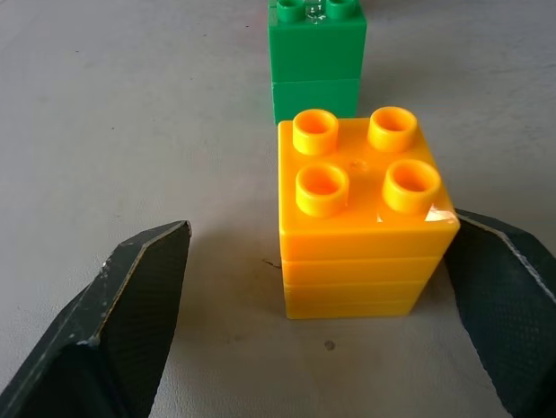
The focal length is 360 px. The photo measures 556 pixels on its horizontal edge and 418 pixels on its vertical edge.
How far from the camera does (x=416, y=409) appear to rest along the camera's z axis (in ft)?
0.25

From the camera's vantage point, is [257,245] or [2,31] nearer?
[257,245]

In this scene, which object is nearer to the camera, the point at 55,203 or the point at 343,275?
the point at 343,275

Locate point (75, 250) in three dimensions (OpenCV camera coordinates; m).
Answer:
(-0.059, 0.012, 0.103)

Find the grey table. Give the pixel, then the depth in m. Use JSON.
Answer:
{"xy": [127, 110], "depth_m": 0.144}

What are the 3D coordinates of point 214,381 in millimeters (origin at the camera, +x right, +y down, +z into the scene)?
(-15, 39, 80)

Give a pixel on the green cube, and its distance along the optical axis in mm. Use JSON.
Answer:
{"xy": [317, 53], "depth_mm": 109}

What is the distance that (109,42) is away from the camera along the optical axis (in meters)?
0.18

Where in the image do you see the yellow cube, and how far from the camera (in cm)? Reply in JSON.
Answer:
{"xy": [360, 217], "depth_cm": 6.5}

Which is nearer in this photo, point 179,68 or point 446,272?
point 446,272

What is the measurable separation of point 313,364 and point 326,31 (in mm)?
92

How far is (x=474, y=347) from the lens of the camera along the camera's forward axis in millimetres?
76

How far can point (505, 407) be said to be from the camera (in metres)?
0.07

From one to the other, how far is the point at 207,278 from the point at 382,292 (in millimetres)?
47

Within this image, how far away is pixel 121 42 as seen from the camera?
18.3 cm

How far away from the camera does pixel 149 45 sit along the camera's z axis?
0.585 ft

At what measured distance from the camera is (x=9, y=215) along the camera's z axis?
0.370 ft

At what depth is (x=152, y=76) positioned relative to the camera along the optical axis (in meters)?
0.16

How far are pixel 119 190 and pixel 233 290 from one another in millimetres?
54

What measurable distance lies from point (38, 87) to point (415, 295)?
178 mm
